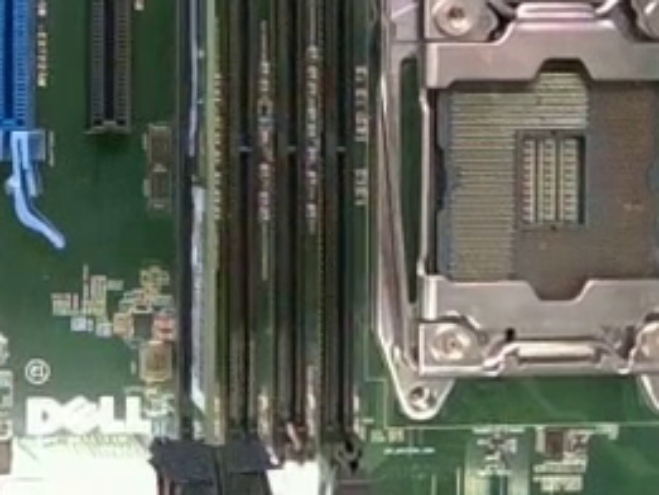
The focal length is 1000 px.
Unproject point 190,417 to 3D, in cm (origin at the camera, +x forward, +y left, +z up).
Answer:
(21.4, 3.0, -3.6)

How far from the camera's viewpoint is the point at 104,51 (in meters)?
0.20

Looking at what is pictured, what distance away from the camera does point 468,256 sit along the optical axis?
8.72 inches

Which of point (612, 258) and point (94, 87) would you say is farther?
point (612, 258)

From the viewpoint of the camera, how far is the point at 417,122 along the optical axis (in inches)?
8.55

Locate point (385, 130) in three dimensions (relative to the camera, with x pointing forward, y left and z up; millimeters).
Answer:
(215, -11, 25)

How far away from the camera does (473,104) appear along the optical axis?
0.716 ft

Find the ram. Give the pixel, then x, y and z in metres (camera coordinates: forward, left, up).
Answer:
(198, 127), at (0.202, 0.027, 0.025)

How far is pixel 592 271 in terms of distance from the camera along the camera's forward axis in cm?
22.8

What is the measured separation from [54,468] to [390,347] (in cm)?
7.7

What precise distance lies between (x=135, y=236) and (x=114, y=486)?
0.05m

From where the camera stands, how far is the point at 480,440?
0.753 ft

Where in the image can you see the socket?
(554, 165)

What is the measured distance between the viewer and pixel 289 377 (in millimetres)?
217

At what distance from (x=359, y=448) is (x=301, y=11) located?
0.09 meters

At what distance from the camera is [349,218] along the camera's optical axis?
216mm

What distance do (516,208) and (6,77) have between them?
112mm
